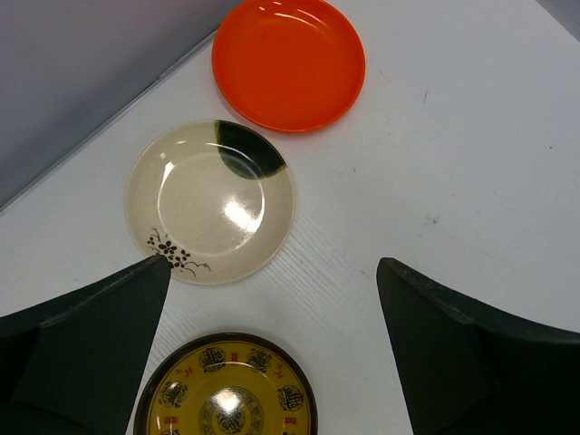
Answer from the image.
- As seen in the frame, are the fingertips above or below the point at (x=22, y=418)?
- above
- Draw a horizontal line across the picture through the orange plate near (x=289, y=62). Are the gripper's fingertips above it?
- no
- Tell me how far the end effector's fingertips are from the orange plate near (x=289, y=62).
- approx. 0.274 m
